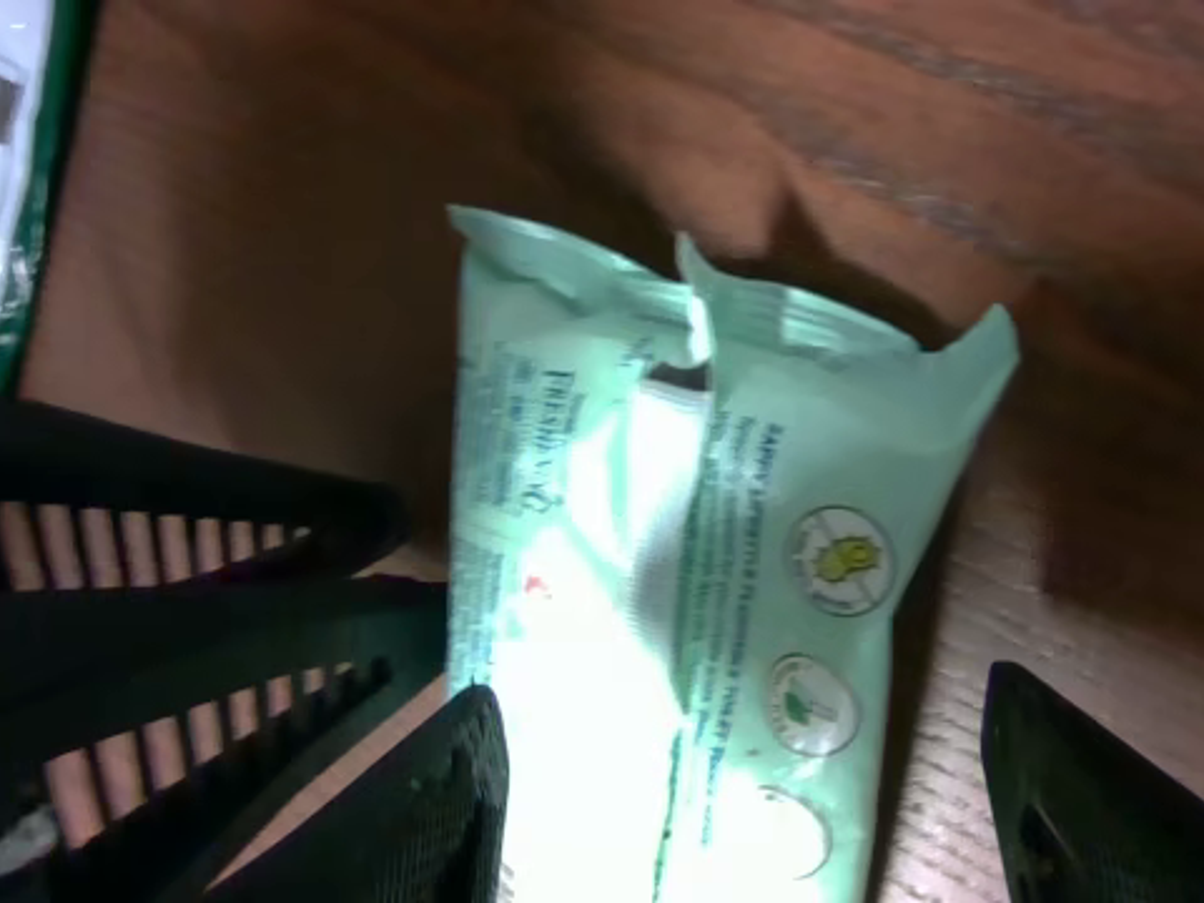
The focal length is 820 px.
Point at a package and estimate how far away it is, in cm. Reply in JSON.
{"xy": [718, 430], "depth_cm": 10.6}
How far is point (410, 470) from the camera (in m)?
0.154
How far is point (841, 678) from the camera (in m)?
0.107
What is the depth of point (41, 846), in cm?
8.0
